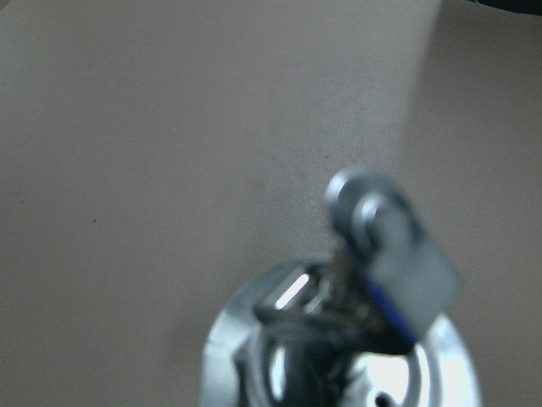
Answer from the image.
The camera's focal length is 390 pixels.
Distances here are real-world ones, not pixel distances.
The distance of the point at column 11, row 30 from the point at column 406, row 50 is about 0.355 m.
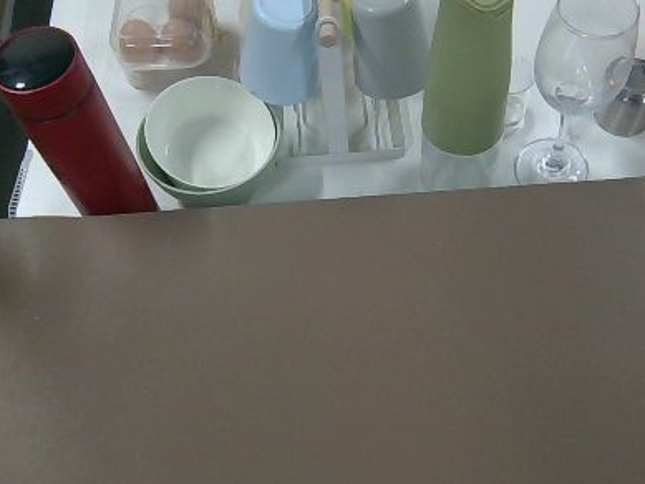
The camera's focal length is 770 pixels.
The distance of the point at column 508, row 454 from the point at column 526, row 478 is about 0.019 m.
